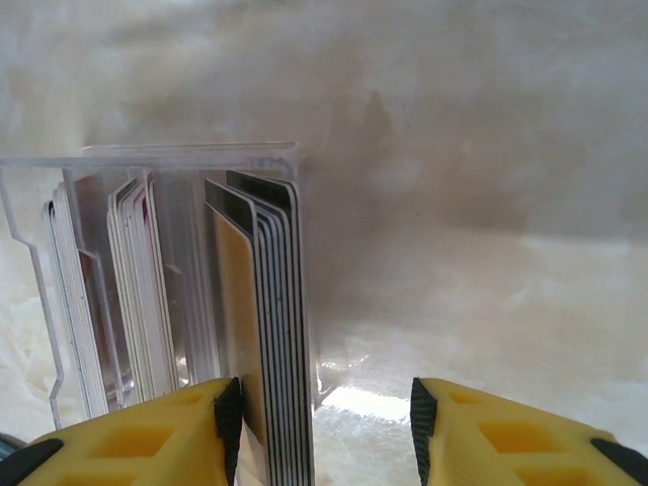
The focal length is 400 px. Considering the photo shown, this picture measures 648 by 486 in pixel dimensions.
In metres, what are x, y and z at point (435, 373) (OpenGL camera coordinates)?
(0.039, -0.044, -0.139)

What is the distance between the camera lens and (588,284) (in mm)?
118

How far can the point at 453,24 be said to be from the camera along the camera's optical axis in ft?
0.365

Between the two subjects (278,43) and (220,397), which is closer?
(220,397)

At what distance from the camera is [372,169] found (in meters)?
0.128

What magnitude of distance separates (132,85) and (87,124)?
2.7 cm

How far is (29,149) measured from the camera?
0.168 m

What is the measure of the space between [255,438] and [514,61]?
11.7cm

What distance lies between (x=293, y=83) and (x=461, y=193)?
64 mm

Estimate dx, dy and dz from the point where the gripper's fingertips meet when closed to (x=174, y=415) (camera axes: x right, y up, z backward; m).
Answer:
(-0.028, 0.005, 0.021)

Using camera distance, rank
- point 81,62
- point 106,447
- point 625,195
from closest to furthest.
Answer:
point 106,447
point 625,195
point 81,62

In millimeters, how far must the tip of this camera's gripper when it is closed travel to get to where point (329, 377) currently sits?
61

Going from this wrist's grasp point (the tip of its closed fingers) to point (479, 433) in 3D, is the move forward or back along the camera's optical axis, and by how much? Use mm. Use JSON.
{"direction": "back", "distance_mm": 27}

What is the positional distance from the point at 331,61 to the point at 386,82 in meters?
0.019

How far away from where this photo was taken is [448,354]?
136 mm

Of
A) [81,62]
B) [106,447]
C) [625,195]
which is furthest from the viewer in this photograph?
[81,62]

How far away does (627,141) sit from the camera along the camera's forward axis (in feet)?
0.349

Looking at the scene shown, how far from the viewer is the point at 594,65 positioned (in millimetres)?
104

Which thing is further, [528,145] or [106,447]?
[528,145]

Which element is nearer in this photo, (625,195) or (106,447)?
(106,447)

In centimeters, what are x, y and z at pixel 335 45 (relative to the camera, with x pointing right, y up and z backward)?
(0.4, 6.2, -12.2)

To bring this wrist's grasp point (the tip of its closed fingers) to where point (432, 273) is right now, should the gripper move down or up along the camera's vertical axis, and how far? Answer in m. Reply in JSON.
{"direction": "up", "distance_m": 0.027}

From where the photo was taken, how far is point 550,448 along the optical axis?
2.47 inches

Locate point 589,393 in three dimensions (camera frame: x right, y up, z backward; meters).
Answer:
(0.085, -0.047, -0.126)

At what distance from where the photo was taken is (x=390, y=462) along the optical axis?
154 millimetres

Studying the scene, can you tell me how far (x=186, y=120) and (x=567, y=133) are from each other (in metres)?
0.123

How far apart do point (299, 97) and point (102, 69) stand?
79mm
